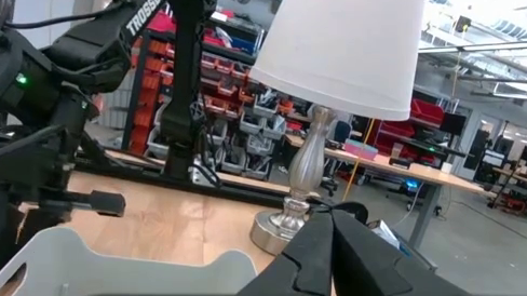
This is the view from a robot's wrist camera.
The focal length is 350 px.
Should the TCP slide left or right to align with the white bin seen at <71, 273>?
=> left
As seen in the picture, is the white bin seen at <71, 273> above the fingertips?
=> no
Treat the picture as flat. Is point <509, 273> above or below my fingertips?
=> below
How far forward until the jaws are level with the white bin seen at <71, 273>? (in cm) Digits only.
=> 16.0
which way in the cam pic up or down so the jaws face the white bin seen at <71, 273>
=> down
